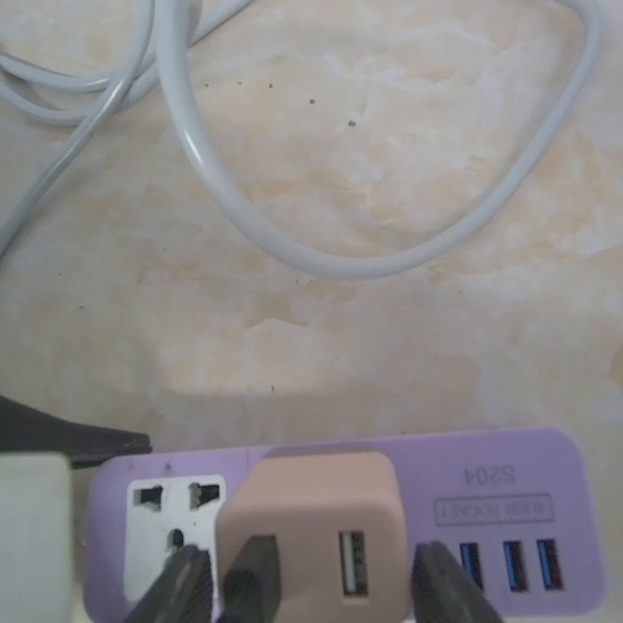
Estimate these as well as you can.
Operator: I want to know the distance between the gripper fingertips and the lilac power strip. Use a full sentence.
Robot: The gap between the jaw tips and the lilac power strip is about 6.4cm.
